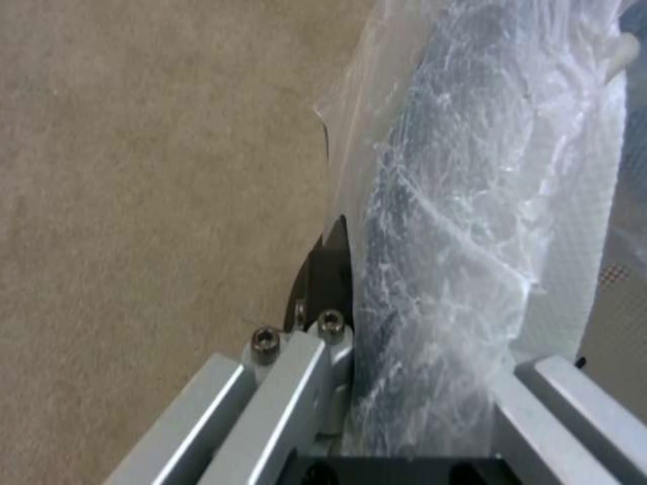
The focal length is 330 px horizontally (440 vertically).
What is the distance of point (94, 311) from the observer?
370mm

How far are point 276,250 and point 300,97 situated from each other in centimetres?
22.6

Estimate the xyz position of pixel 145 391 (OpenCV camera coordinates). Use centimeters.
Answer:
(-19.8, 11.8, 35.5)

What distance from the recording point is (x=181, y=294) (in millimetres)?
400

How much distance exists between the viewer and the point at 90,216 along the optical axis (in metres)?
0.408

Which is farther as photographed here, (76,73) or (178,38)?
(178,38)

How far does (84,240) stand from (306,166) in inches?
11.88

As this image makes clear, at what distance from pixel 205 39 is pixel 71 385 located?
17.35 inches

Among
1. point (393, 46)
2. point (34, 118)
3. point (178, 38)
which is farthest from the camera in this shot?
point (178, 38)

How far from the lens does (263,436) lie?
6.7 cm

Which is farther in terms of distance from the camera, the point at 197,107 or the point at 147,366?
the point at 197,107

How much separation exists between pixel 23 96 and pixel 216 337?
377mm

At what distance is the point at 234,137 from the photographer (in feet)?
1.646

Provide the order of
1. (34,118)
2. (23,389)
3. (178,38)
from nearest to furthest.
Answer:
(23,389), (34,118), (178,38)

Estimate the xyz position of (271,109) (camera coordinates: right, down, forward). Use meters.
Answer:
(-0.090, -0.168, 0.537)

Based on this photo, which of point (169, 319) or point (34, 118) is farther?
point (34, 118)

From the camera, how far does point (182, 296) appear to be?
399 mm

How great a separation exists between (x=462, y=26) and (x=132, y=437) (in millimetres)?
396

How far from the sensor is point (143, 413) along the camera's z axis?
0.347m

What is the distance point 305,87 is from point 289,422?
0.556 meters

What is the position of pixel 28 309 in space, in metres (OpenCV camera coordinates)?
(-0.330, 0.052, 0.357)

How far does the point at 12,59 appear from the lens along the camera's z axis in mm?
462

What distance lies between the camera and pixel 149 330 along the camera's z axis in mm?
377
